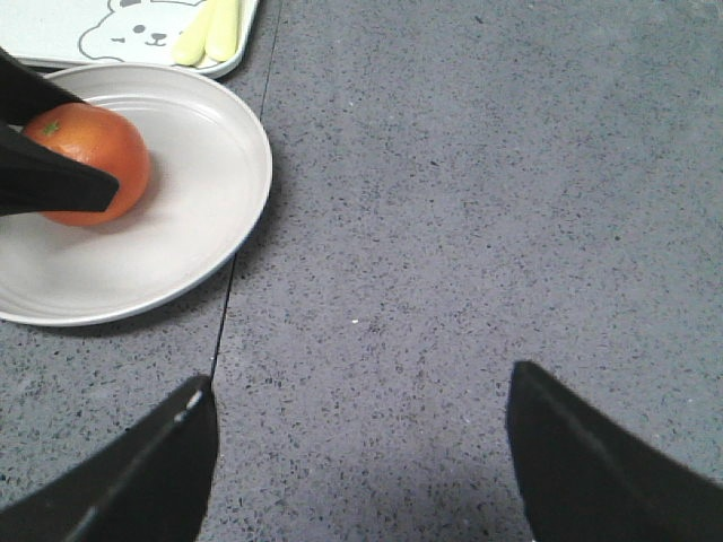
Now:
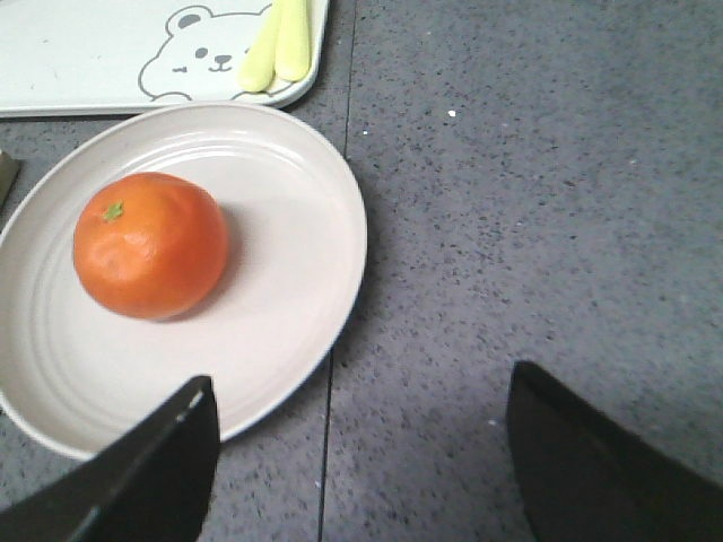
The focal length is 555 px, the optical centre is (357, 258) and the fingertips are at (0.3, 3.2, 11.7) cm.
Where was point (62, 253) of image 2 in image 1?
out of view
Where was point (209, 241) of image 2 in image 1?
[135, 163]
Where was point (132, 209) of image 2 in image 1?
[69, 127]
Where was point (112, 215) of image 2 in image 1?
[50, 129]
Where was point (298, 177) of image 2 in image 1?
[217, 134]
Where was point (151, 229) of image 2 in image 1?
[85, 143]
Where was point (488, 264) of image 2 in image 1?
[366, 214]
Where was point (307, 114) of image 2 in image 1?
[230, 88]
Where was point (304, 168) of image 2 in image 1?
[223, 127]
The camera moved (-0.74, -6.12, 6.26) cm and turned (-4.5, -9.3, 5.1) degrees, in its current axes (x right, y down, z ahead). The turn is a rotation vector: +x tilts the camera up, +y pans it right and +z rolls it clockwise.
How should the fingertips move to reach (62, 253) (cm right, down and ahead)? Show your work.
Match in image 1: out of view, so can't triangulate
Depth by eye ≈ 31.8 cm
Right of the camera ≈ -16.7 cm
Down from the camera ≈ -0.3 cm
From the fingertips = (right, down, depth) − fingertips = (-16.7, -0.3, 31.8) − (0.3, 3.2, 11.7) = (-17.0, -3.5, 20.1) cm
Would closing now pinch that exact spot? no
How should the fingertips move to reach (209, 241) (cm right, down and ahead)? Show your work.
Match in image 1: (135, 163)
Lens distortion: small
With the camera's turn undone = (135, 163) rotated by (4.5, 9.3, -5.1) degrees = (222, 139)
Shift in y = 139 − 241 = -102 px
Pixels from centre = 139 − 258 = -119 px
Depth = (focal length × move down − pixels from centre × move ahead) / shift = (555 × (-6.12) − (-119) × 6.26) / (-102) = (-3396.6 − (-744.94)) / (-102) = -2651.66 / (-102) = 26.0 cm
Right of the camera = (x − centre x) × depth / focal length = (209 − 357) × 26.0 / 555 = -6.9 cm
Down from the camera = (y − centre y) × depth / focal length = (241 − 258) × 26.0 / 555 = -0.8 cm
From the fingertips = (right, down, depth) − fingertips = (-6.9, -0.8, 26.0) − (0.3, 3.2, 11.7) = (-7.2, -4.0, 14.3) cm
Would closing now pinch that exact spot? no
